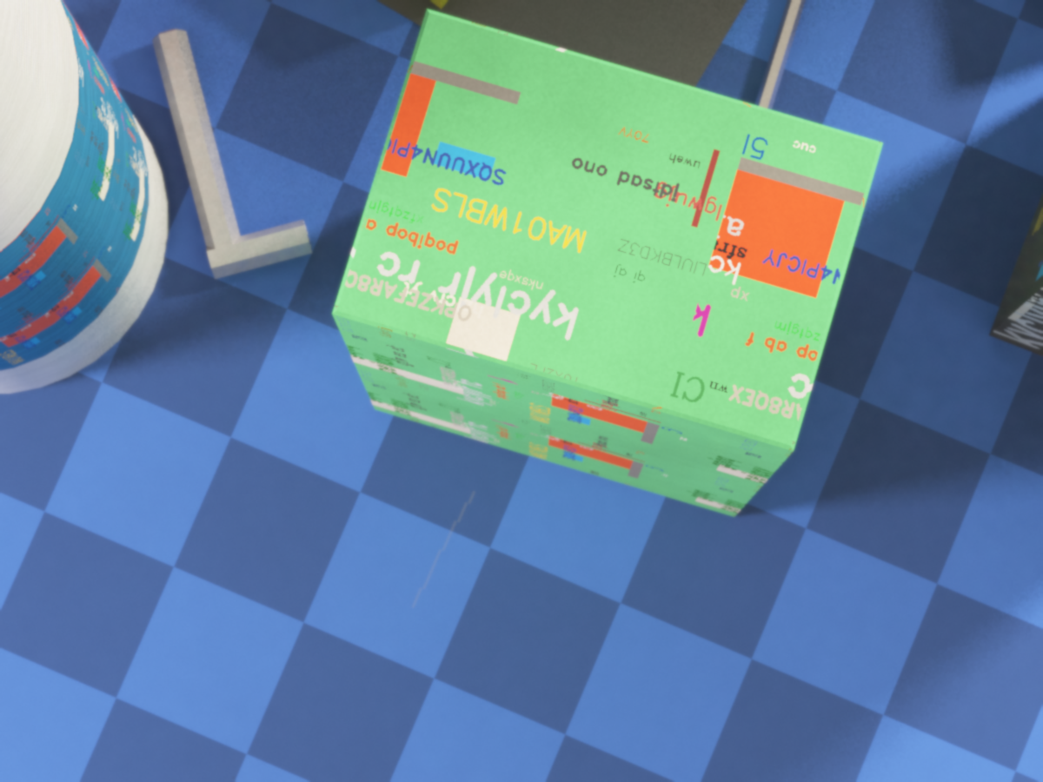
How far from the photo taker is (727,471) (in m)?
0.661

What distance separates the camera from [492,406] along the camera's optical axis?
672mm

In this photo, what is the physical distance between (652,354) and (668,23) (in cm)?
20.1

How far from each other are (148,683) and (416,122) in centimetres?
21.3

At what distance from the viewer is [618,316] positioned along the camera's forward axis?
593mm

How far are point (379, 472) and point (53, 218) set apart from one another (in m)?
0.158

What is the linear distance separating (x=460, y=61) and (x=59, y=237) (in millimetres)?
100

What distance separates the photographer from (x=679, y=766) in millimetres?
752

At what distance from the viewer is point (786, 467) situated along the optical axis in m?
0.760

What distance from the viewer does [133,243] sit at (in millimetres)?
717

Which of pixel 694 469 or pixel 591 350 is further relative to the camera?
pixel 694 469

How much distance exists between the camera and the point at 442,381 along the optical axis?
652 mm

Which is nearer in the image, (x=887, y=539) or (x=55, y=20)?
(x=55, y=20)

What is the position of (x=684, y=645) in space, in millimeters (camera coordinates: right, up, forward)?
(41, -63, 755)

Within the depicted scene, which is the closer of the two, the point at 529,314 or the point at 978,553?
the point at 529,314

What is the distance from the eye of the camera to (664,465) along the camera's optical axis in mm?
687

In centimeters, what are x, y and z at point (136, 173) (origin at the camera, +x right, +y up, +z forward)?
(-8.9, 5.0, 70.4)
